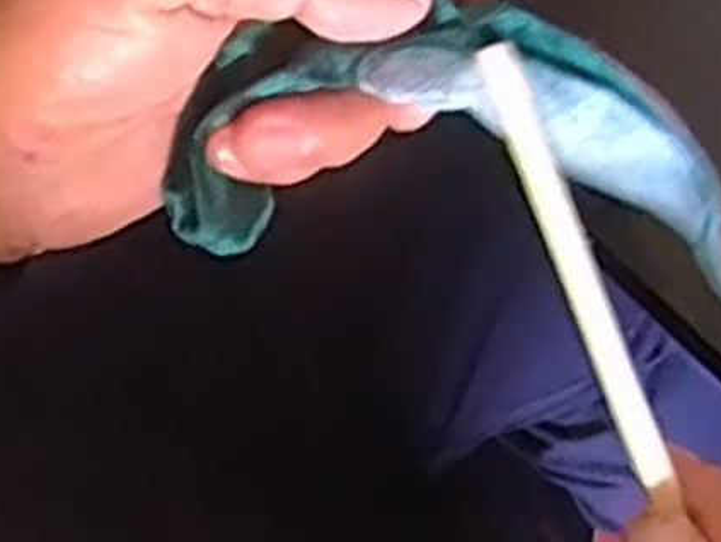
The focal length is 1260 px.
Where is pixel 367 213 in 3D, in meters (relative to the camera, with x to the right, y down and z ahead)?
(0.002, -0.019, 0.408)

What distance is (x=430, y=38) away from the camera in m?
0.248

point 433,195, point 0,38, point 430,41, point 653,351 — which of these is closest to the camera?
point 0,38

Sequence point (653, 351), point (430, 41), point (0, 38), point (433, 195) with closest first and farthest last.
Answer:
point (0, 38) < point (430, 41) < point (433, 195) < point (653, 351)

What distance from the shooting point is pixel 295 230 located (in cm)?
40.8

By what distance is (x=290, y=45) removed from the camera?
258 mm

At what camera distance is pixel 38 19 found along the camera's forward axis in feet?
0.730

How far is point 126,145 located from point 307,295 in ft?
0.525

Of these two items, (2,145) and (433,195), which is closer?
(2,145)

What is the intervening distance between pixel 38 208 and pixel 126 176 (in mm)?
20

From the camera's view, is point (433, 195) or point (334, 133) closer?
point (334, 133)

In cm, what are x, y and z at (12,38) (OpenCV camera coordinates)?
(-6.3, -4.2, 22.5)

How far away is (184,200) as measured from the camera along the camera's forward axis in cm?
27.4

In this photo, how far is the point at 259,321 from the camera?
408 mm

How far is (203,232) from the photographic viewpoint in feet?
0.930

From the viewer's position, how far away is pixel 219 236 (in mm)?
286

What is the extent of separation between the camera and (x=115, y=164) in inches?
10.00

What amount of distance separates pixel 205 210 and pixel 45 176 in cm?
4.3

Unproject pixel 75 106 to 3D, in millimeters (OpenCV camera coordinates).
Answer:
(-53, -31, 231)

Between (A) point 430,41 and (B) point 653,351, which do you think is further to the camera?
(B) point 653,351

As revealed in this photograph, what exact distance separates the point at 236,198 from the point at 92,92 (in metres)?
0.059

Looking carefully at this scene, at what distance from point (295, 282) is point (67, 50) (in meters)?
0.191

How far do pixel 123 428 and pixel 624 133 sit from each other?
0.210 m
